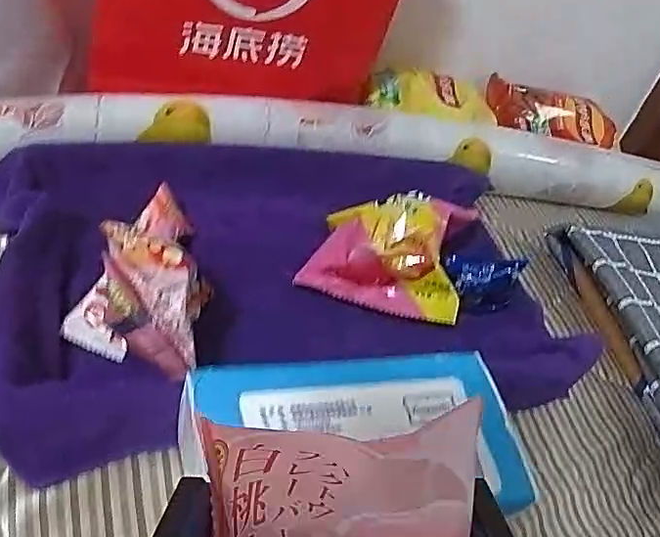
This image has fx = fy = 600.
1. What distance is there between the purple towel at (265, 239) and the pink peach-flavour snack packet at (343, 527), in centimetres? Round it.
32 centimetres.
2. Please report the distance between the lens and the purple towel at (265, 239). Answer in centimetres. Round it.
42 centimetres.
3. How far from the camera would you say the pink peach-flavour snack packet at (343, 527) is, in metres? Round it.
0.11 metres.
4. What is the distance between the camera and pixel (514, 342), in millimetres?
380 millimetres.
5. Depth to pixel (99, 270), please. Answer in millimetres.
353 millimetres.
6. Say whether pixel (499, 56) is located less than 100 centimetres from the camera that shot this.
Yes.
